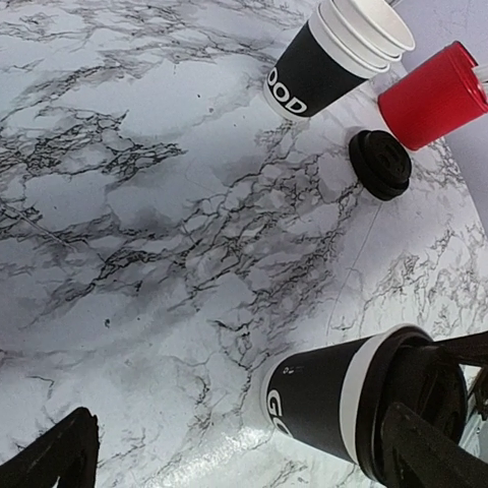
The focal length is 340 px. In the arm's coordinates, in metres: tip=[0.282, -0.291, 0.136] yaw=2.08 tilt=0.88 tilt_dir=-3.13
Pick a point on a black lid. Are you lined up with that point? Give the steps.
Black lid: at (379, 160)
Spot straight below the gripper: (140, 391)
Error right in the image ≈ 0.240 m
Error up in the image ≈ 0.225 m
Image right, in the arm's axes = (cos(yaw), sin(yaw)) = (cos(2.08), sin(2.08)) = (-0.487, 0.873)
Image up, in the arm's axes = (-sin(yaw), cos(yaw)) = (-0.873, -0.487)
Move = error right × image right + error up × image up = 0.240 × (-0.487, 0.873) + 0.225 × (-0.873, -0.487) = (-0.313, 0.100) m
Goal = tip + move = (0.282, -0.291) + (-0.313, 0.100) = (-0.031, -0.191) m
Length of the move = √((-0.313)² + 0.100²) = 0.329 m
Lined up (within 0.02 m)? 0.329 ≥ 0.02, so no
